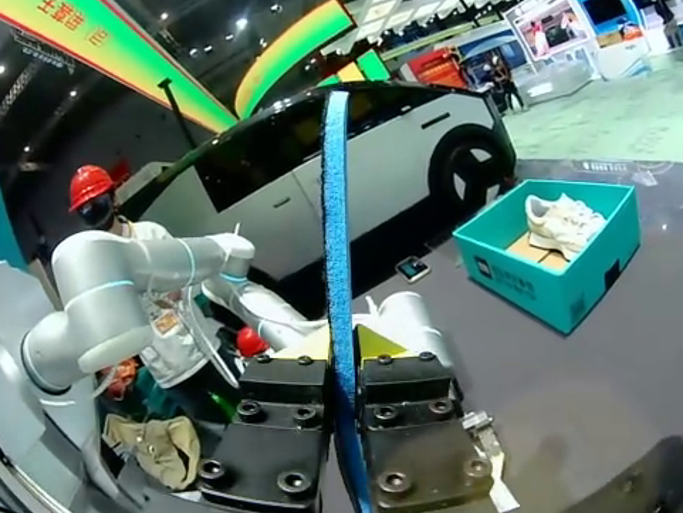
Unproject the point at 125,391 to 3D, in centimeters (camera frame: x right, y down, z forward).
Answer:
(-181.7, 122.6, 189.5)

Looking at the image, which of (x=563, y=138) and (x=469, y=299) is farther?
(x=563, y=138)

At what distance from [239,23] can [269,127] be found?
4.551m

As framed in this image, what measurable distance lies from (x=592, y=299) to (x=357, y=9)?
293.35 inches

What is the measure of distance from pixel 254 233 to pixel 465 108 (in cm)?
238.1

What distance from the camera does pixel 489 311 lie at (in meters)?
0.607

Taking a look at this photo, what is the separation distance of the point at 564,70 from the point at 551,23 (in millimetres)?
1302

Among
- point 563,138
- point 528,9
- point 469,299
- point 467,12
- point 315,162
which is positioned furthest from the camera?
point 467,12

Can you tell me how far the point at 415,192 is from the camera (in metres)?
2.722

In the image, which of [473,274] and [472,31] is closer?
[473,274]

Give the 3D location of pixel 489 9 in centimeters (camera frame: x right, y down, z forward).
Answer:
(401.5, -643.3, 525.6)

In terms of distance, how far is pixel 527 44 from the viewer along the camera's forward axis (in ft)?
16.329

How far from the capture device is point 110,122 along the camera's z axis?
4813 mm

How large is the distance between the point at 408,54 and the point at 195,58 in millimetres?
4971

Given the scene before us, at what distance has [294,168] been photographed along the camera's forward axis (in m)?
2.567

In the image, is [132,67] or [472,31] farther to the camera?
[472,31]

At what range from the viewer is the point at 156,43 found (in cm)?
385.6

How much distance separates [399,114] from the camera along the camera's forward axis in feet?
8.276

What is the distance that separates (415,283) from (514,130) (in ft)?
17.256

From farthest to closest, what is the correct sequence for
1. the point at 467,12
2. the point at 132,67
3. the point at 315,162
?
the point at 467,12 → the point at 132,67 → the point at 315,162

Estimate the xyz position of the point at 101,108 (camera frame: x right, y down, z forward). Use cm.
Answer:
(-555.4, -312.4, 460.8)

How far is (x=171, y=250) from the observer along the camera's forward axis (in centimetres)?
48.0

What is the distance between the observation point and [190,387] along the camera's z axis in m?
1.055
